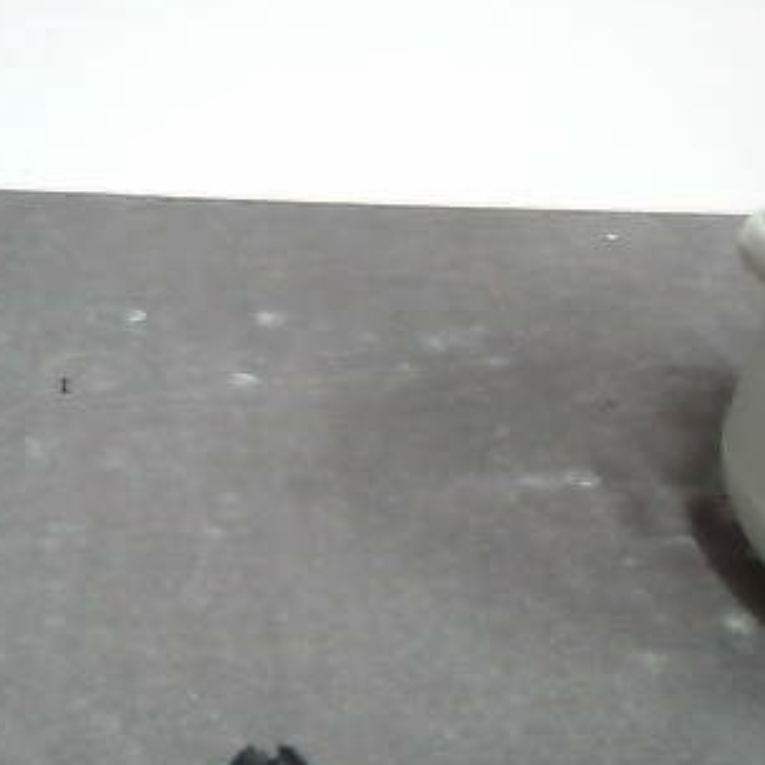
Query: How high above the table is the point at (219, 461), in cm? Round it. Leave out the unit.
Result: 0
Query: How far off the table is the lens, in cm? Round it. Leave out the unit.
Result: 21
